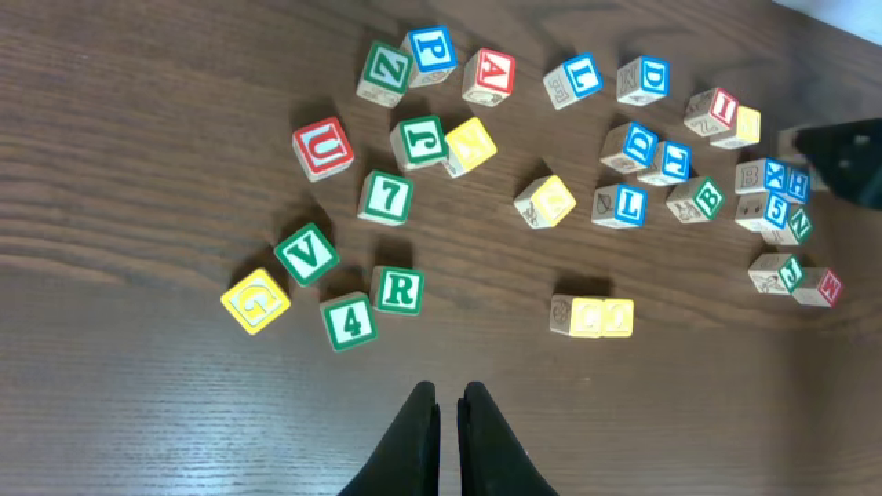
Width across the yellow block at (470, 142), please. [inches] 1.1
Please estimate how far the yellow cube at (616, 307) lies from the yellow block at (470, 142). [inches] 7.0
